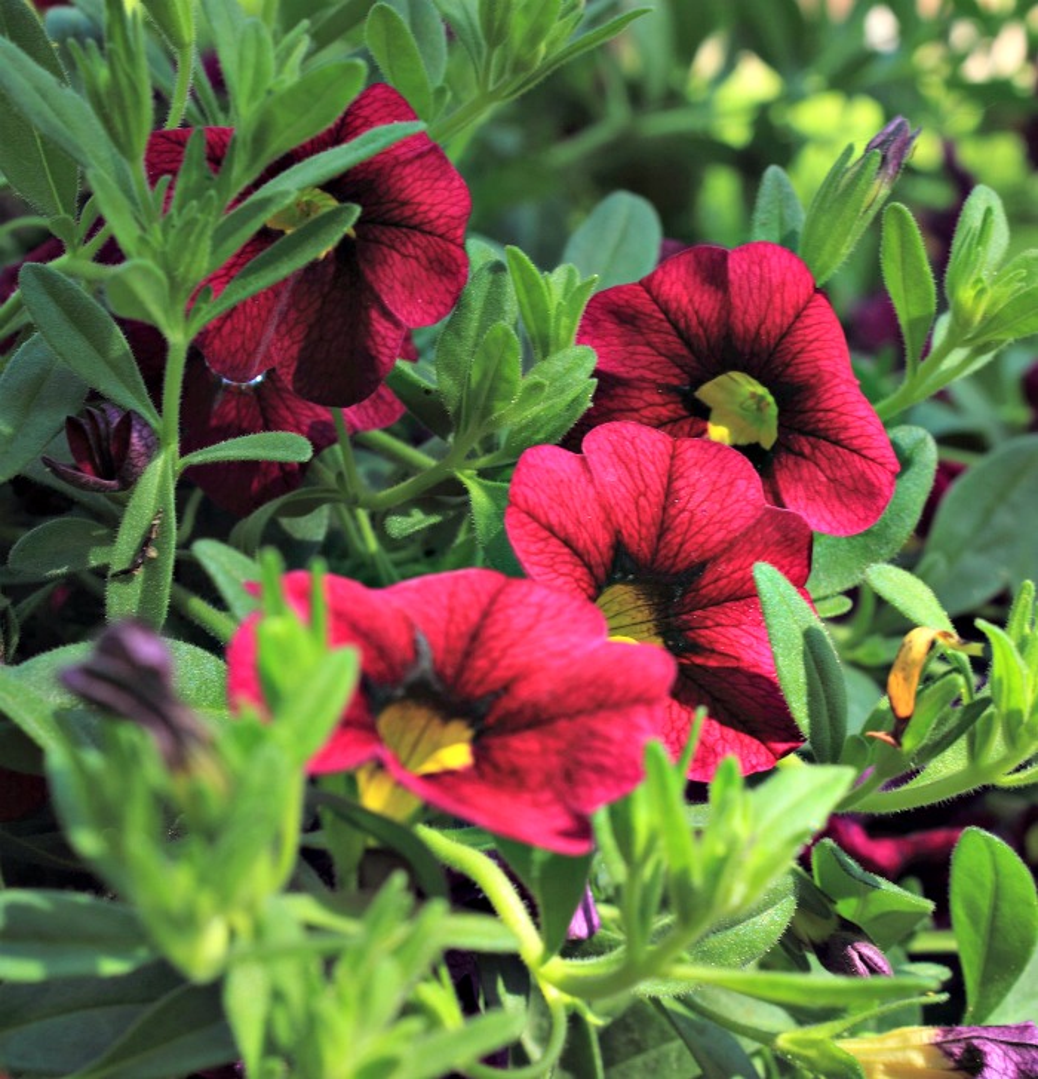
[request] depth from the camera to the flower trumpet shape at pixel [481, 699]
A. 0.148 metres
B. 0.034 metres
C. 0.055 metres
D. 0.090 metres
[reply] A
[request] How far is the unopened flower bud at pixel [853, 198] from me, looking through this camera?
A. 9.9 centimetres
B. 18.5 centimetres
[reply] B
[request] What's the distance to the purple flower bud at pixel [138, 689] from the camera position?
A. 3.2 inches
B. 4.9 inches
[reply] B
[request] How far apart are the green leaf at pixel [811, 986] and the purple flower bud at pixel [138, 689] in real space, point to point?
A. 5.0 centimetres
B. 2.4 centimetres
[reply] A
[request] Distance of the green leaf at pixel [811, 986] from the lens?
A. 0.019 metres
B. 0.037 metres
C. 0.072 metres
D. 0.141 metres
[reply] D
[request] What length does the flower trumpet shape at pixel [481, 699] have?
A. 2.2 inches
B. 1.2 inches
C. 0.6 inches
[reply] B
